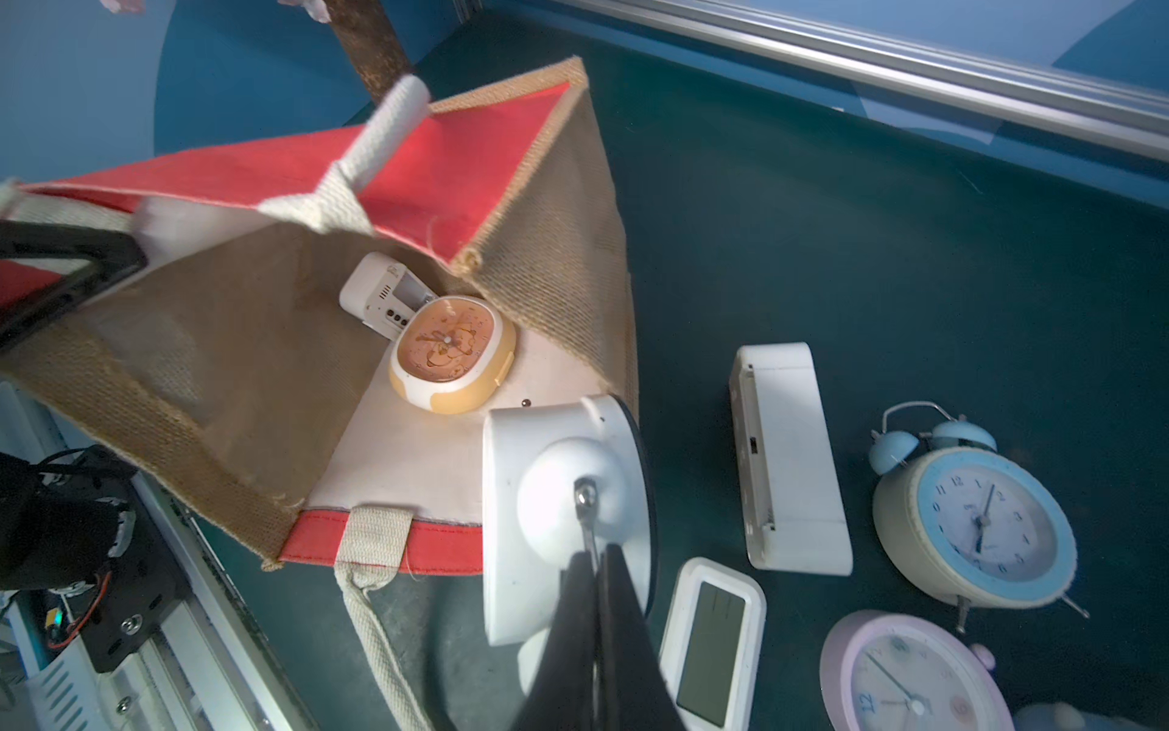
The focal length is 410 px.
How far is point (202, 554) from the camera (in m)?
0.365
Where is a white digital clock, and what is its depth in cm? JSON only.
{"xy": [710, 638], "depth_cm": 26.4}
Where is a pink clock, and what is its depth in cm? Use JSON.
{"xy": [905, 670], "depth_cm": 24.4}
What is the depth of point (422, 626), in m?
0.313
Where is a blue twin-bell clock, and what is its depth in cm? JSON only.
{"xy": [987, 526], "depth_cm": 25.4}
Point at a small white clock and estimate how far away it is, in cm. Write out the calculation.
Pixel: (385, 298)
Edges: (360, 321), (408, 269)
Size in the image = √((408 − 360)² + (321 − 269)²) = 71 px
Real size ≈ 5.6 cm
Depth = focal length × real size ÷ size in the image = 410 × 5.6 ÷ 71 = 32.3 cm
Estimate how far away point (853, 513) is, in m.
0.307
